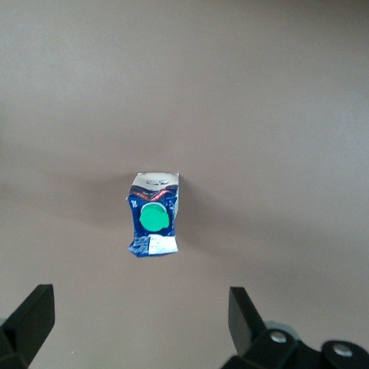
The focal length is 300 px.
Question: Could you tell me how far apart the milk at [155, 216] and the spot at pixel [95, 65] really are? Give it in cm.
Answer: 31.4 cm.

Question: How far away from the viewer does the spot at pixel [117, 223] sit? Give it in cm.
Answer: 55.5 cm.

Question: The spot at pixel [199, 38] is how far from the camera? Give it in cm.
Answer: 50.0 cm.

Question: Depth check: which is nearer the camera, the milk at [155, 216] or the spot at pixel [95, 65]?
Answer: The milk at [155, 216].

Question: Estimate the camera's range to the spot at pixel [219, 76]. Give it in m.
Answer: 0.511 m.

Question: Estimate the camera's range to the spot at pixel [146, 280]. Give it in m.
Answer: 0.575 m.

